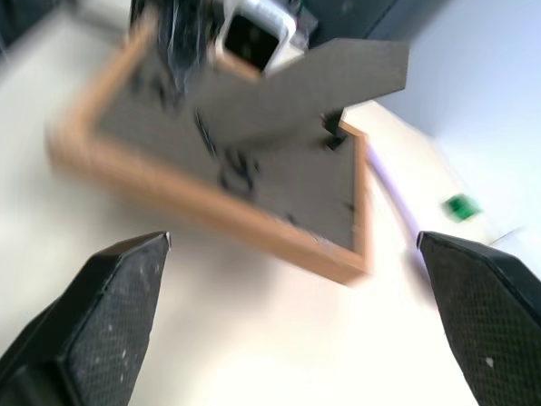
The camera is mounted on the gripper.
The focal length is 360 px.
Comparing how far the surface at (487, 252) and the surface at (399, 55) are from the camera, the farther is the surface at (399, 55).
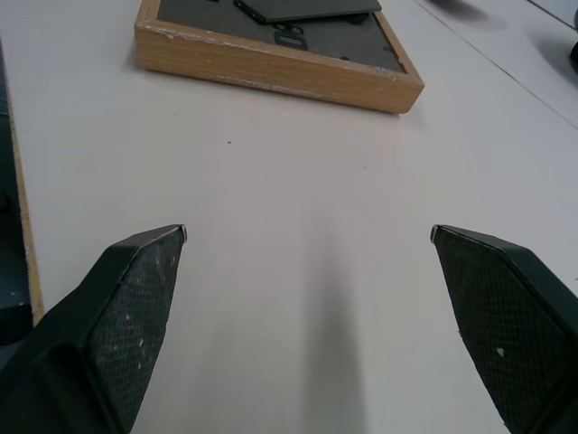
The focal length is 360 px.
Comparing how far the surface at (26, 221) and the surface at (564, 85) are from the camera, the farther is the surface at (564, 85).
